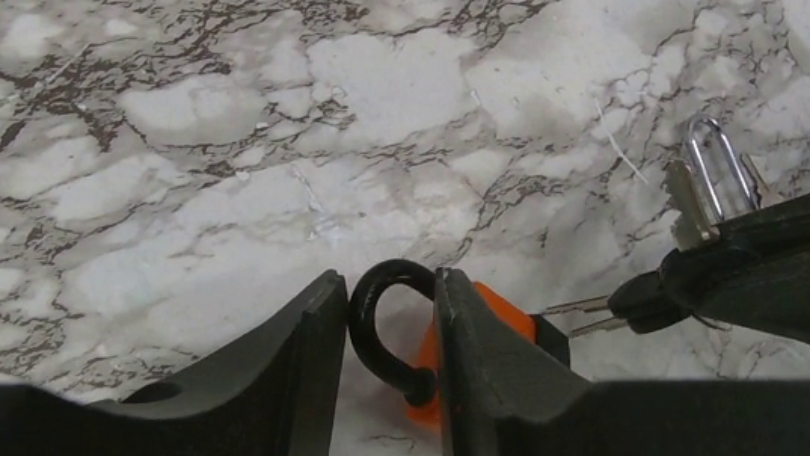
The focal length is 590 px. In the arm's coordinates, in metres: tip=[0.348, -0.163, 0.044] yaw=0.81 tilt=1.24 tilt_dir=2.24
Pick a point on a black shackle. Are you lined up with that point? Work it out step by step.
Black shackle: at (368, 328)
Going straight down, the gripper lands at: (377, 289)
Gap right in the image ≈ -0.002 m
Gap up in the image ≈ -0.011 m
Image right, in the arm's axes = (cos(yaw), sin(yaw)) = (cos(0.81), sin(0.81)) = (0.689, 0.724)
Image up, in the arm's axes = (-sin(yaw), cos(yaw)) = (-0.724, 0.689)
Move = gap right × image right + gap up × image up = -0.002 × (0.689, 0.724) + (-0.011) × (-0.724, 0.689) = (0.007, -0.009) m
Target = tip + move = (0.348, -0.163) + (0.007, -0.009) = (0.355, -0.172) m
Length of the move = √(0.007² + (-0.009)²) = 0.011 m
Lined up (within 0.02 m)? 0.011 < 0.02, so yes
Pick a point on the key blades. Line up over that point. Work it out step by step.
Key blades: at (584, 305)
Going straight down, the gripper lands at: (377, 289)
Gap right in the image ≈ 0.086 m
Gap up in the image ≈ 0.004 m
Image right, in the arm's axes = (cos(yaw), sin(yaw)) = (cos(0.81), sin(0.81)) = (0.689, 0.724)
Image up, in the arm's axes = (-sin(yaw), cos(yaw)) = (-0.724, 0.689)
Move = gap right × image right + gap up × image up = 0.086 × (0.689, 0.724) + 0.004 × (-0.724, 0.689) = (0.056, 0.065) m
Target = tip + move = (0.348, -0.163) + (0.056, 0.065) = (0.404, -0.098) m
Length of the move = √(0.056² + 0.065²) = 0.086 m
Already lined up (within 0.02 m)? 0.086 ≥ 0.02, so no
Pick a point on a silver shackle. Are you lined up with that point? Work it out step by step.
Silver shackle: at (714, 172)
Going straight down, the gripper lands at: (377, 289)
Gap right in the image ≈ 0.161 m
Gap up in the image ≈ 0.067 m
Image right, in the arm's axes = (cos(yaw), sin(yaw)) = (cos(0.81), sin(0.81)) = (0.689, 0.724)
Image up, in the arm's axes = (-sin(yaw), cos(yaw)) = (-0.724, 0.689)
Move = gap right × image right + gap up × image up = 0.161 × (0.689, 0.724) + 0.067 × (-0.724, 0.689) = (0.062, 0.163) m
Target = tip + move = (0.348, -0.163) + (0.062, 0.163) = (0.410, 0.000) m
Length of the move = √(0.062² + 0.163²) = 0.174 m
Lined up (within 0.02 m)? 0.174 ≥ 0.02, so no
